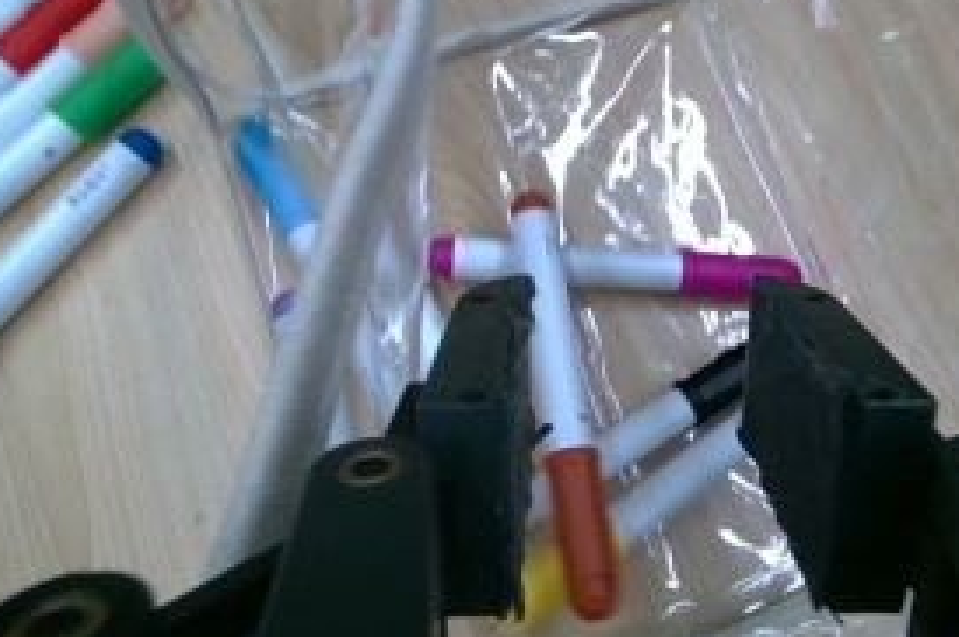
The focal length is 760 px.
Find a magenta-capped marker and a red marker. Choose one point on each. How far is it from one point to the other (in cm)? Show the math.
Magenta-capped marker: pixel (467, 257), depth: about 26.3 cm
Red marker: pixel (575, 467), depth: about 23.5 cm
Difference in the image plane: about 7.6 cm
Depth difference = 26.3 - 23.5 = 2.8 cm
Distance = sqrt(difference in the image plane^2 + depth difference^2) = sqrt(7.6^2 + 2.8^2) = 8.1 cm
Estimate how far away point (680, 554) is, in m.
0.259
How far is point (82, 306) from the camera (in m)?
0.260
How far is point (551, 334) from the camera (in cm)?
25.4
